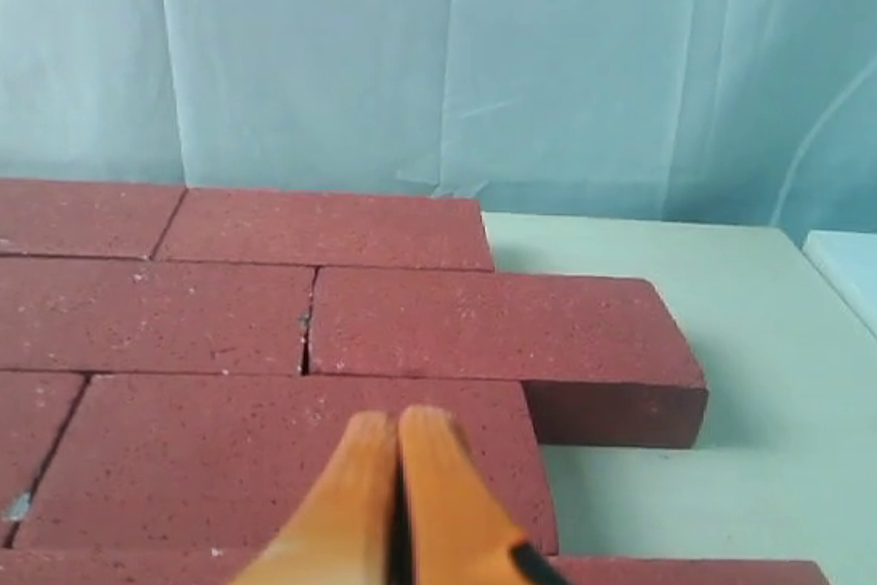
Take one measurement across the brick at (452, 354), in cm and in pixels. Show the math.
True size ≈ 23.1 cm
Edges: (311, 349), (698, 365)
Size in the image = √((698 − 311)² + (365 − 349)²) = 387 px
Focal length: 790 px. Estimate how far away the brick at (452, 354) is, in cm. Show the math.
Depth = focal length × true size / size in the image = 790 × 23.1 / 387 = 47.2 cm
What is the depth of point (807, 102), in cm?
71.5
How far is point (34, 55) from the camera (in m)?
0.719
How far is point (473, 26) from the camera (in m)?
0.692
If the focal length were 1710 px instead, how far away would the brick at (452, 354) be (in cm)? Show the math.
Depth = focal length × true size / size in the image = 1710 × 23.1 / 387 = 102.1 cm
